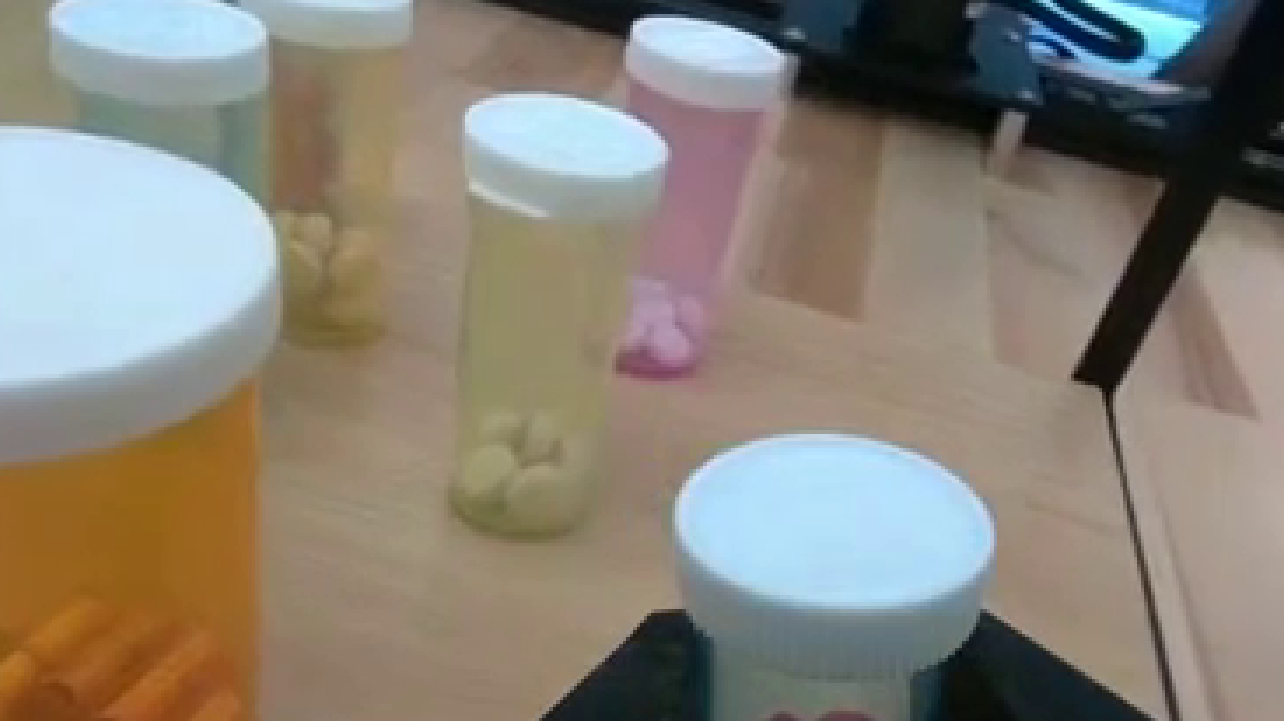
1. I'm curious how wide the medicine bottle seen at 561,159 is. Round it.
2 centimetres.
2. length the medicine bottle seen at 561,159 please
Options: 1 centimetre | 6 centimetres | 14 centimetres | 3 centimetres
6 centimetres
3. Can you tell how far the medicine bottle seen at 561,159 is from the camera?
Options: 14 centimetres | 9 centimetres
14 centimetres
